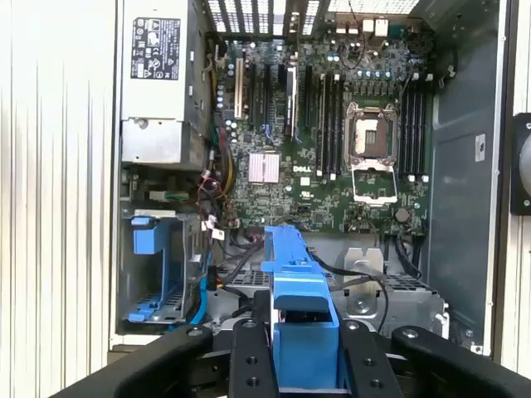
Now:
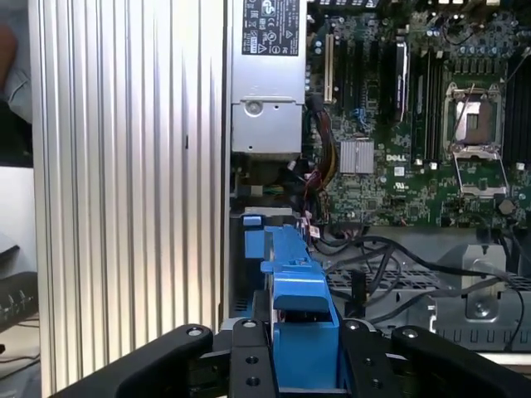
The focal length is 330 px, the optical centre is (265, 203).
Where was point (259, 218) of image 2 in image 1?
[147, 219]
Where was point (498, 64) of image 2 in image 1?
[393, 86]
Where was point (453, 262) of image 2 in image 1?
[340, 263]
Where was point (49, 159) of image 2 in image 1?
out of view
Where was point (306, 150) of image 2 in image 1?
[218, 161]
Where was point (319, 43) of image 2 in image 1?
[231, 66]
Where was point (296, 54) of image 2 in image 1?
[176, 78]
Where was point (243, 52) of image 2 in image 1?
[131, 76]
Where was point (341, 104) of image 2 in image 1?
[250, 119]
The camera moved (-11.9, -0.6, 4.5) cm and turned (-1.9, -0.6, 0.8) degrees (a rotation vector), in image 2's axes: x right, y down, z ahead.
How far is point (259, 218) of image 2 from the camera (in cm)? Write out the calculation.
In image 1: (147, 219)
Lens distortion: small
Without the rotation = (147, 219) rotated by (1.9, 0.6, -0.8) degrees = (151, 210)
Disparity in x = 151 − 259 = -108 px
Pixels from centre = 151 − 265 = -114 px
Depth = (focal length × move right − pixels from centre × move ahead) / disparity = (330 × (-11.9) − (-114) × 4.5) / (-108) = (-3927 − (-513)) / (-108) = -3414 / (-108) = 31.6 cm
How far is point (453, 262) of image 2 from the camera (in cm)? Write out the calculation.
In image 1: (340, 263)
Lens distortion: small
Without the rotation = (340, 263) rotated by (1.9, 0.6, -0.8) degrees = (344, 251)
Disparity in x = 344 − 453 = -109 px
Pixels from centre = 344 − 265 = 79 px
Depth = (focal length × move right − pixels from centre × move ahead) / disparity = (330 × (-11.9) − 79 × 4.5) / (-109) = (-3927 − 355.5) / (-109) = -4282.5 / (-109) = 39.3 cm
